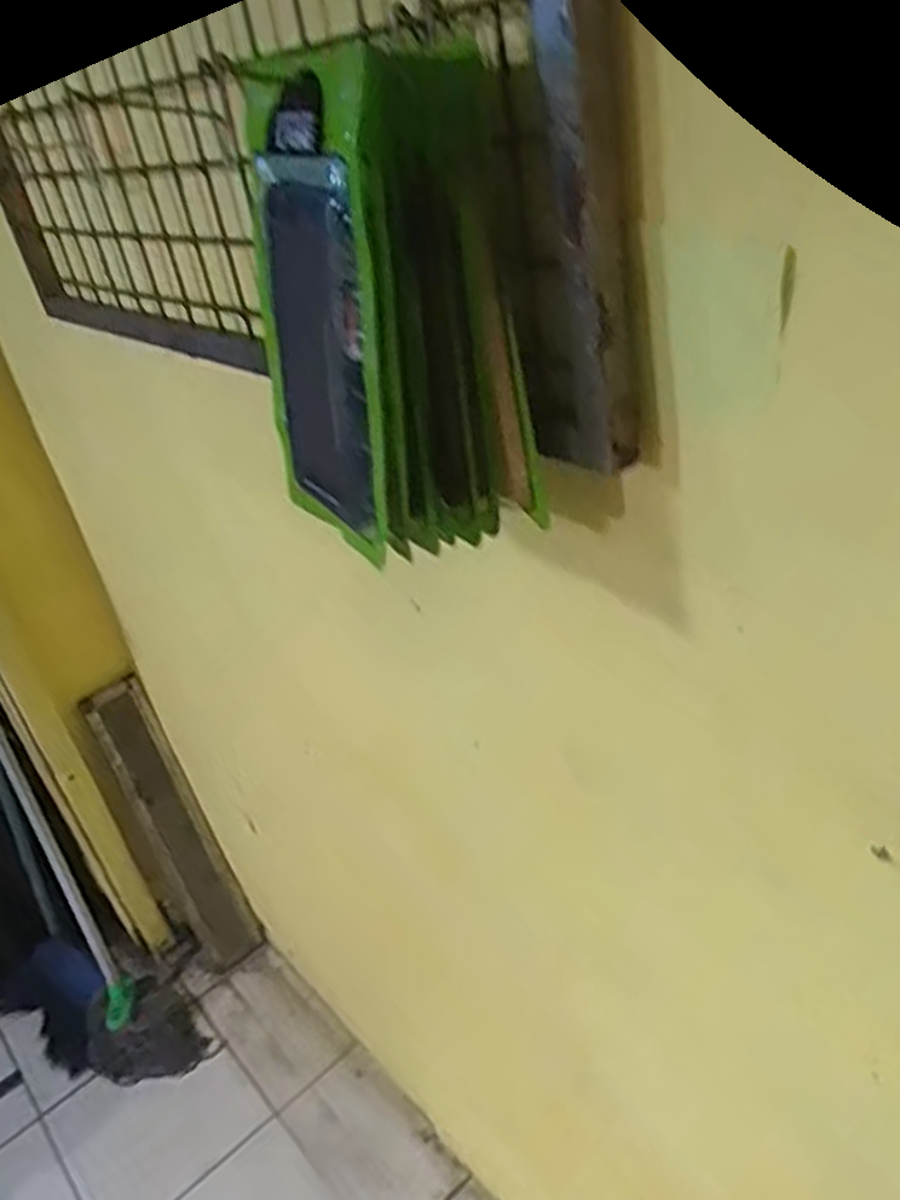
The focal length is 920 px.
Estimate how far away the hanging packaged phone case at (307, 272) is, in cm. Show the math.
Edges: (336, 44), (359, 551)
True span ≈ 23.7 cm
Span in pixels = √((359 − 336)² + (551 − 44)²) = 508 px
Depth = focal length × true span / span in pixels = 920 × 23.7 / 508 = 42.9 cm
